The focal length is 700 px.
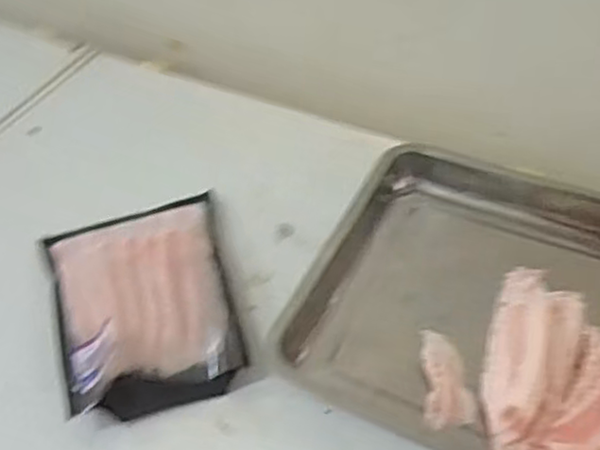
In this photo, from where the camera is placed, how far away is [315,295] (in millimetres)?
651

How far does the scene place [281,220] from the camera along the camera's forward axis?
0.784 metres

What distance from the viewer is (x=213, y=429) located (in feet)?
1.996

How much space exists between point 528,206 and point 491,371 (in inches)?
9.83

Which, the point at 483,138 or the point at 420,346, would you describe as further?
the point at 483,138

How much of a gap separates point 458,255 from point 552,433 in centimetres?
25.6

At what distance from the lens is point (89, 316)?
66.6 centimetres

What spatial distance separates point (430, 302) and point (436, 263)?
0.328 feet

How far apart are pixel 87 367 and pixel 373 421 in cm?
25.8

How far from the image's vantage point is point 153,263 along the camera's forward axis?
698 millimetres

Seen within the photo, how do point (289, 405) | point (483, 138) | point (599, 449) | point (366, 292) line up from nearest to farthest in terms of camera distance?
1. point (599, 449)
2. point (289, 405)
3. point (366, 292)
4. point (483, 138)

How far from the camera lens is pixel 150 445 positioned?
1.974 ft

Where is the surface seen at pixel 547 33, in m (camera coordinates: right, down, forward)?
(0.284, -0.220, 0.803)

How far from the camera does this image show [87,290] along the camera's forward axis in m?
0.678

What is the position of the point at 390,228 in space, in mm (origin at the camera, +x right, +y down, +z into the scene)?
(99, 4, 765)

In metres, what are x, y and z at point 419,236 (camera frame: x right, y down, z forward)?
(0.132, 0.013, 0.775)

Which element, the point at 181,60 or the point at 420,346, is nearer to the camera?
the point at 420,346

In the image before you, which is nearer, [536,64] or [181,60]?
[536,64]

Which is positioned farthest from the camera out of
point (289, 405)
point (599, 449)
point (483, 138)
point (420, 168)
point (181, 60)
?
point (181, 60)

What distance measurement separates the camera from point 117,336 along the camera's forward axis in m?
0.652

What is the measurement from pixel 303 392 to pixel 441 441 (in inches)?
4.97

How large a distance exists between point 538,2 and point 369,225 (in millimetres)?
331

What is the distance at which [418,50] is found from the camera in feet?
2.836
